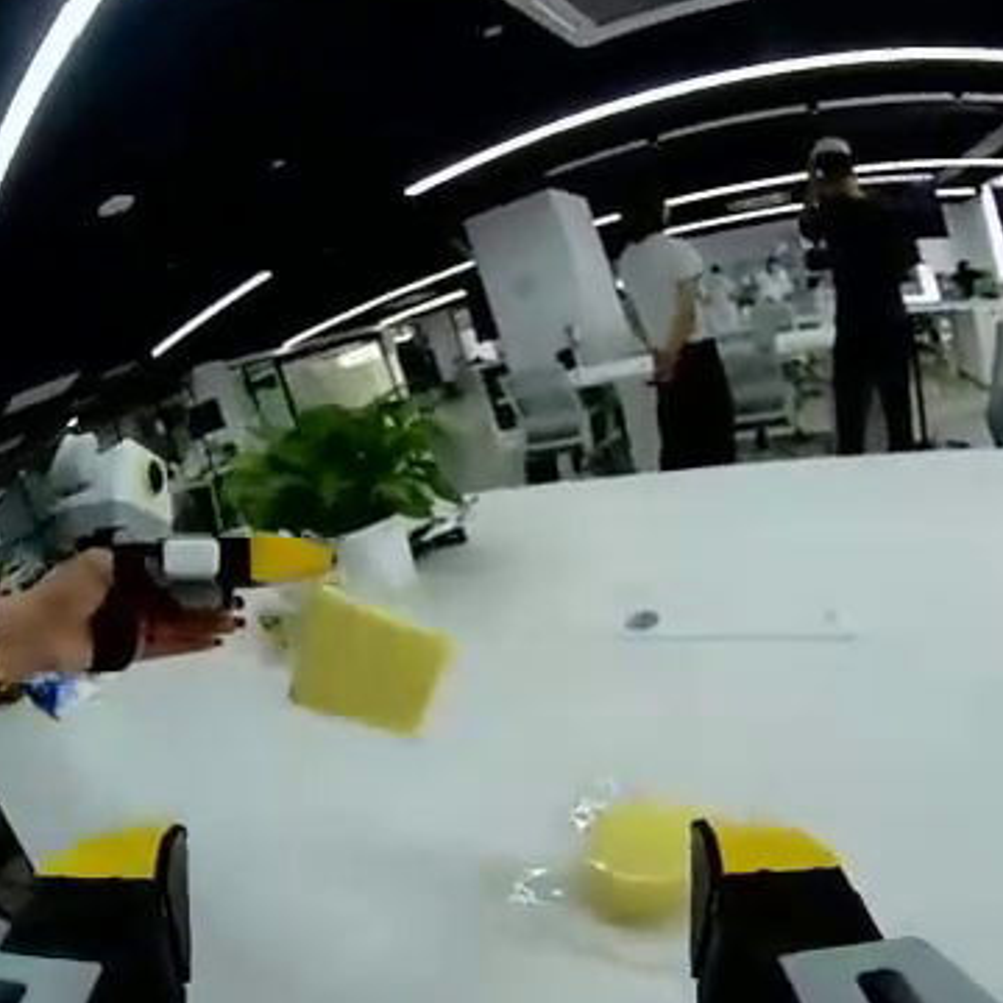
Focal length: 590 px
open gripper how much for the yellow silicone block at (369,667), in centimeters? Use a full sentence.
A grasp on the yellow silicone block at (369,667) requires a jaw opening of about 8.7 cm.
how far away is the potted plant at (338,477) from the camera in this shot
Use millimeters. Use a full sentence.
The range from the camera to the potted plant at (338,477) is 798 mm.
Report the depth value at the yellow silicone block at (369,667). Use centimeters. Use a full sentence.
Seen from the camera, the yellow silicone block at (369,667) lies at a depth of 33.3 cm.
